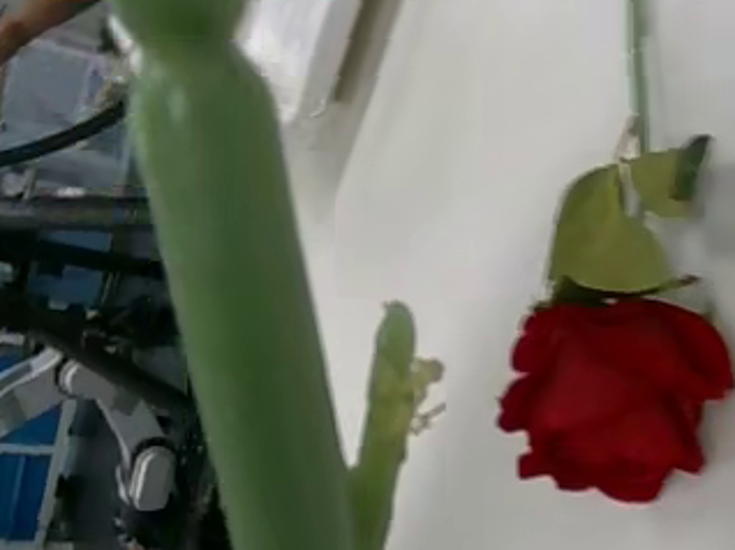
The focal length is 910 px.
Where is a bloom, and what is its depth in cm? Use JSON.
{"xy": [620, 400], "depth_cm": 29.7}
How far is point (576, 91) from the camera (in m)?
0.416
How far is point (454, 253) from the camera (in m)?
0.492
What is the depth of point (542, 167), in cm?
43.2
